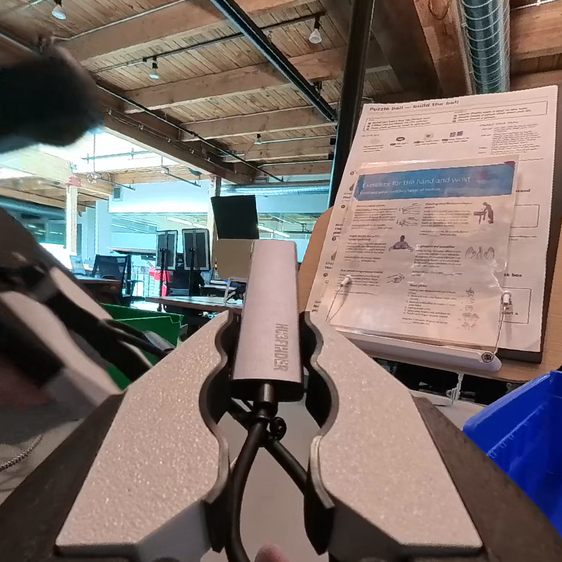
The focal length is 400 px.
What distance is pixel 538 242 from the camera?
1.678 ft

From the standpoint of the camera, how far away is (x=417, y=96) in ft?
14.516

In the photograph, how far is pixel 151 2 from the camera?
14.642 feet

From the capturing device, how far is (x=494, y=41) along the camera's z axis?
126.55 inches

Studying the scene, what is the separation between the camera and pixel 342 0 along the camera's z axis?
4.220 metres

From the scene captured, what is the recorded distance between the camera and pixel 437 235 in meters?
0.563

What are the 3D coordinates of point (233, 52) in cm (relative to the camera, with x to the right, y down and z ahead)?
(-58.0, -252.4, 524.6)

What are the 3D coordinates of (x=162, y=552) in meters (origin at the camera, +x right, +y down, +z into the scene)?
(-0.019, 0.044, 0.057)

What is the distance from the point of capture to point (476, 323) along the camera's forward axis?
0.478 meters

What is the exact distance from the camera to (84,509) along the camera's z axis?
6.1 centimetres

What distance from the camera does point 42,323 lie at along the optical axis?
0.579 feet

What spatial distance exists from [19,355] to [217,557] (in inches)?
6.17

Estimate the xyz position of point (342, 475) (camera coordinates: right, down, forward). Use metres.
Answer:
(0.011, 0.037, 0.069)
